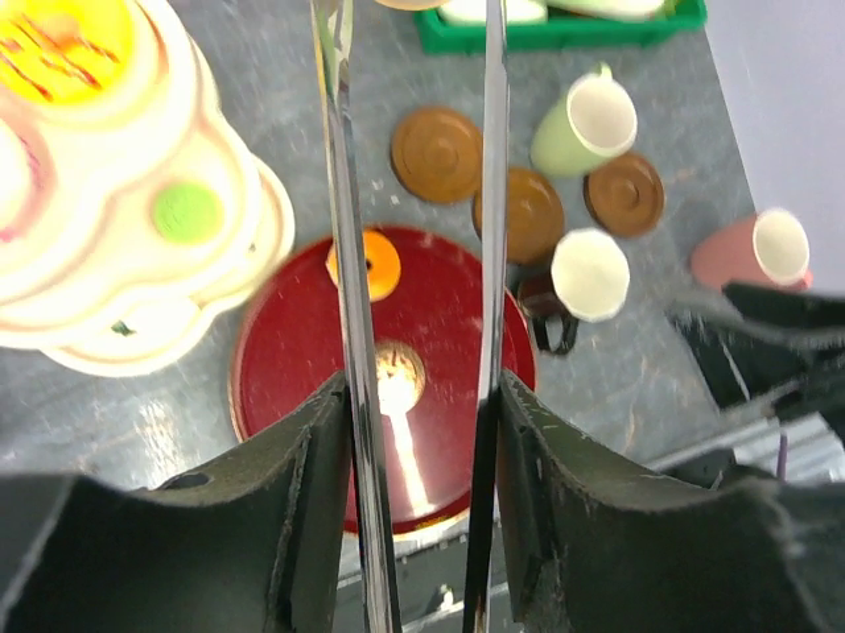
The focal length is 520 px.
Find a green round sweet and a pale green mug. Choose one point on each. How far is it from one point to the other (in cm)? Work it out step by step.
Green round sweet: at (186, 210), depth ≈ 35.1 cm
Pale green mug: at (571, 132), depth ≈ 50.8 cm
Offset across the image ≈ 32.4 cm
Depth offset = 50.8 - 35.1 = 15.7 cm
Total distance = √(offset across the image² + depth offset²) = √(32.4² + 15.7²) = 36.0 cm
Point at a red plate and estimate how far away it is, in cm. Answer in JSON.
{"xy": [288, 352], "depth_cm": 49.2}
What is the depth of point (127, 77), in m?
0.228
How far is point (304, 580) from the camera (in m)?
0.078
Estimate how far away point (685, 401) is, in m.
0.625
